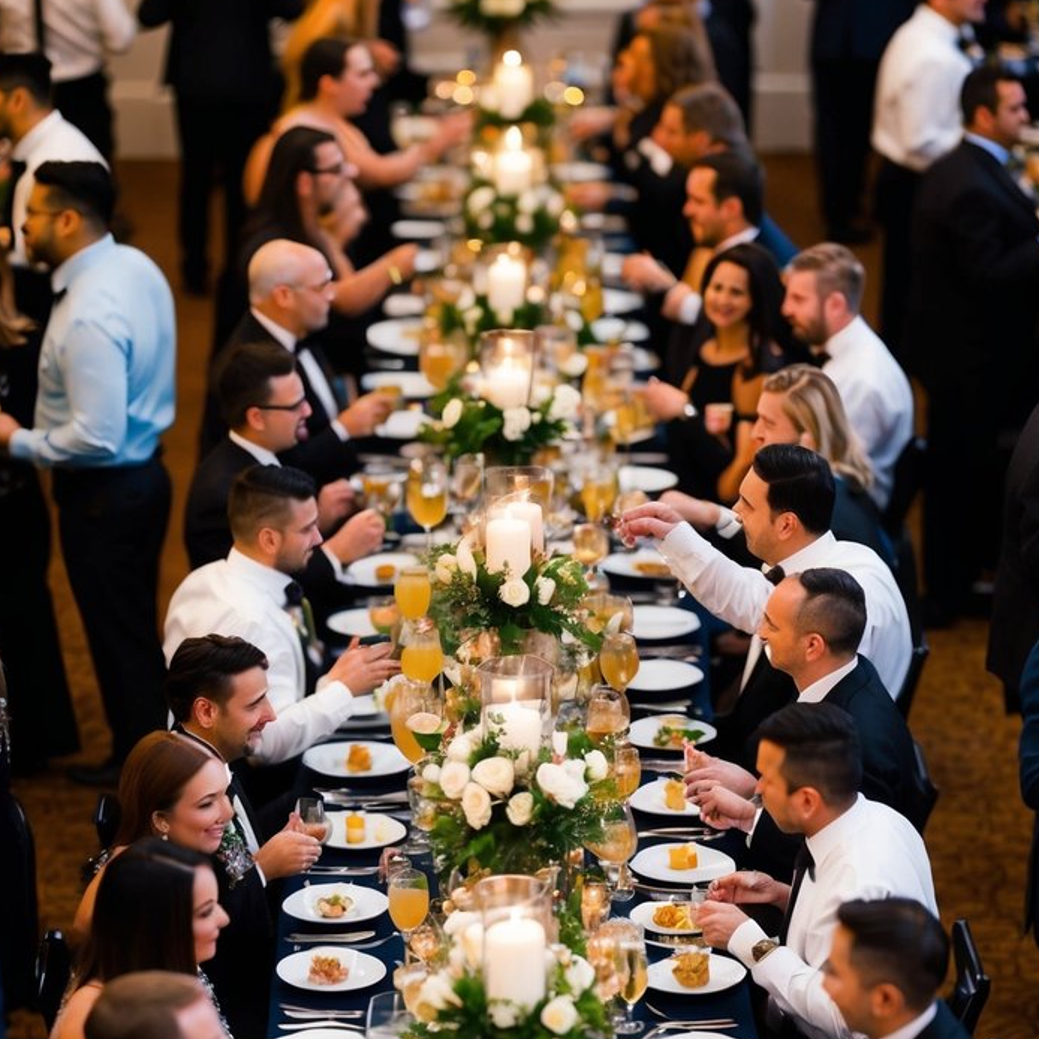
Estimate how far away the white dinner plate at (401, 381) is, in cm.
821.9
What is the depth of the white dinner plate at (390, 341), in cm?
865.6
